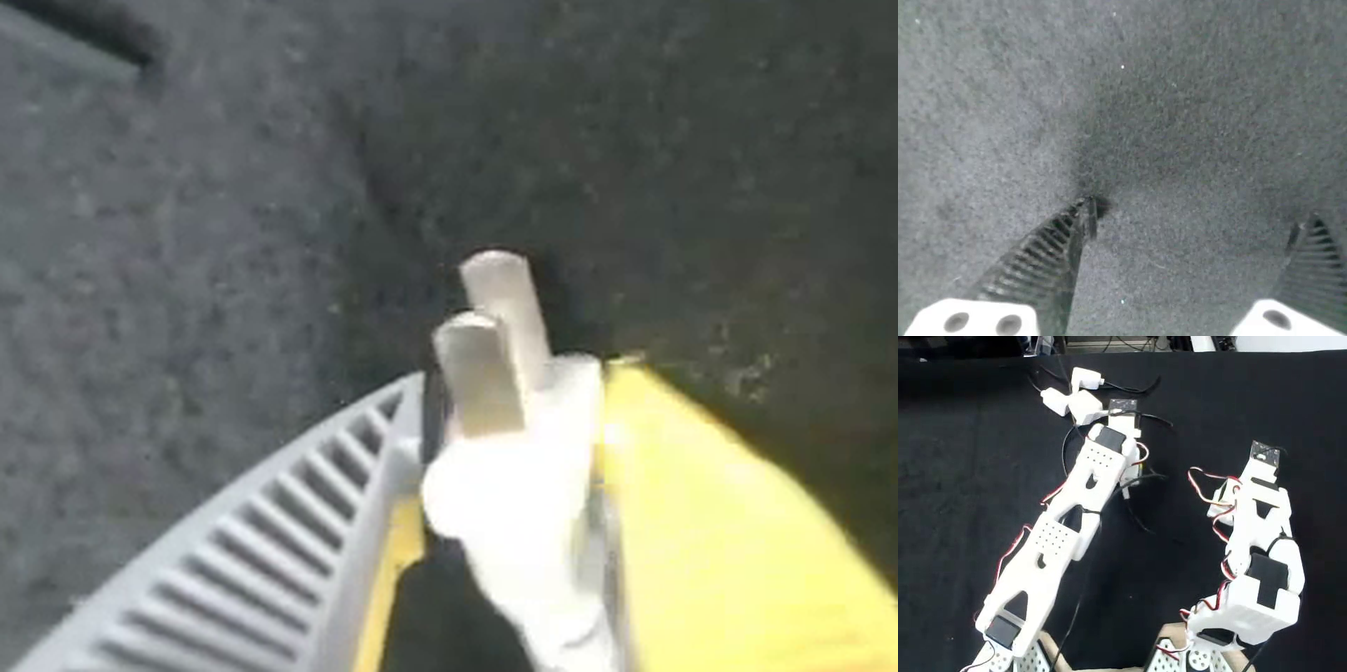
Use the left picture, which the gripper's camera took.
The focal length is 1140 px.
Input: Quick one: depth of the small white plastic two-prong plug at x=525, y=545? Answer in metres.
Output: Roughly 0.114 m from the viewpoint.
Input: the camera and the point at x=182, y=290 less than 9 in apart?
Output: Yes
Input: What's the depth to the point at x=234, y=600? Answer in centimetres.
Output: Its depth is about 9.5 cm.
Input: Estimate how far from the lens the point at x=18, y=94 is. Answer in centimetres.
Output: It's 11.2 cm away.
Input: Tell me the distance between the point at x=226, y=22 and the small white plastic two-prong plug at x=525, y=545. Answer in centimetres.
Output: Roughly 5.9 cm in a straight line.
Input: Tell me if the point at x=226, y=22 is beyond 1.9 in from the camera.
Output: Yes
